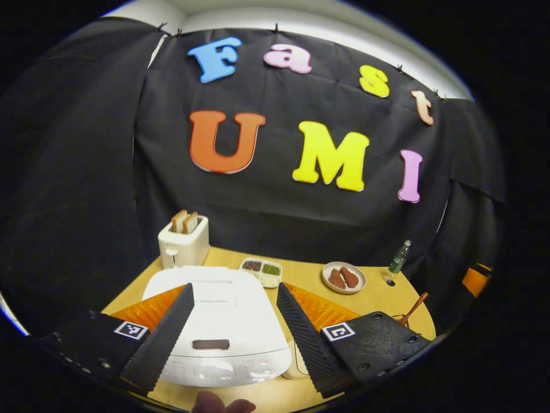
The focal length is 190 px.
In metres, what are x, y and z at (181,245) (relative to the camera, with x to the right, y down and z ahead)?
(-0.250, 0.122, 0.438)

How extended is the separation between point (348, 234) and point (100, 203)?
1090 millimetres

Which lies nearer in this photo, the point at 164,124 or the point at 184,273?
the point at 184,273

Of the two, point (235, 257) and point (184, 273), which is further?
point (235, 257)

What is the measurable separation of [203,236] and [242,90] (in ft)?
2.225

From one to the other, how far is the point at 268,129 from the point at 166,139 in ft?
1.424

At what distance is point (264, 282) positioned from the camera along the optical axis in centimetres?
54.3

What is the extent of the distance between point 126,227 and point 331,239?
37.08 inches

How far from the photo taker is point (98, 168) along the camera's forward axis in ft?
1.405

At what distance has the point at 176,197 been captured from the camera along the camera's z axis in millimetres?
708

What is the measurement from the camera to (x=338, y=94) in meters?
0.644

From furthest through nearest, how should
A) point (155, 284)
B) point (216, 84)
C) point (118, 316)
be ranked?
point (216, 84), point (155, 284), point (118, 316)

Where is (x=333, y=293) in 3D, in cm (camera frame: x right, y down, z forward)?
(20.9, 32.7, 53.2)

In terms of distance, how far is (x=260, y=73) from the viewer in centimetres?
59.0

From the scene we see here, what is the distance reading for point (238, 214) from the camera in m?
0.755

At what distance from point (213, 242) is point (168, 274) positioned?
18.98 inches

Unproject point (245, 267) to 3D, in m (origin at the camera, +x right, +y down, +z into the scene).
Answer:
(-0.097, 0.242, 0.599)

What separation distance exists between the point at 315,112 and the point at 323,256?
0.741 m

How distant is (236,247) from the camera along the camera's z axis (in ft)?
2.595

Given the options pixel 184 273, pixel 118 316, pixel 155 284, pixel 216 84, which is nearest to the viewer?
pixel 118 316

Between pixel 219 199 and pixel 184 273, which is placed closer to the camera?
pixel 184 273

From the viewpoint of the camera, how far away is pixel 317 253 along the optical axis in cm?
83.4

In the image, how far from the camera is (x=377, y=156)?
2.378 feet
